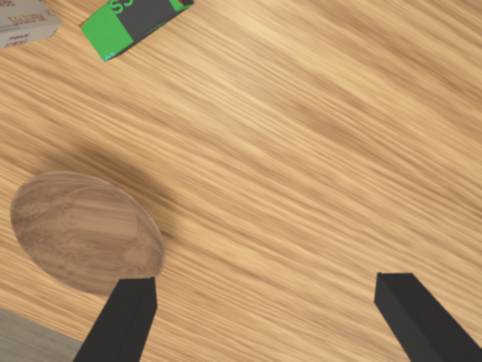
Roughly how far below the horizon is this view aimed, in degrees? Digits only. 59
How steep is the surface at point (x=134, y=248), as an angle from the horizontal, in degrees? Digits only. 37
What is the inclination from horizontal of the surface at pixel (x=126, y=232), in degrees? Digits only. 0
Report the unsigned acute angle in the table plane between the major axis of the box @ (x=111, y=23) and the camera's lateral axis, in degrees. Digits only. 30
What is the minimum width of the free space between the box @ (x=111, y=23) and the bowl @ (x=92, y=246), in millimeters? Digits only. 100
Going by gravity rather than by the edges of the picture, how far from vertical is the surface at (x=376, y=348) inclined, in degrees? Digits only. 90
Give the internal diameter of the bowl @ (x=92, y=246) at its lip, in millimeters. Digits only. 155
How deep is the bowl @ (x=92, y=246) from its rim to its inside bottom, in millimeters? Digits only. 38
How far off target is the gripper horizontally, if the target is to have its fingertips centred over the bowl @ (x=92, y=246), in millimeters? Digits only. 228
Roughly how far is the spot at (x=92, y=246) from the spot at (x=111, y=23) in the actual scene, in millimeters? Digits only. 252
